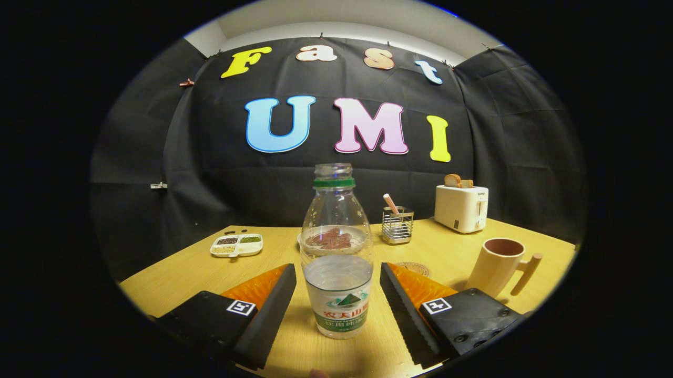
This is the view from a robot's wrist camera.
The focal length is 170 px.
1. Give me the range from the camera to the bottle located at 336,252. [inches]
around 4.9 in
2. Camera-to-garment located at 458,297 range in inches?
I can't tell, because I don't see any garment.
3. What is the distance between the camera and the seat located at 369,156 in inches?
No seat in view, so I can't say.
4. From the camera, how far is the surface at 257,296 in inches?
around 3.3 in
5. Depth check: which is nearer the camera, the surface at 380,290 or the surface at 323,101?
the surface at 380,290
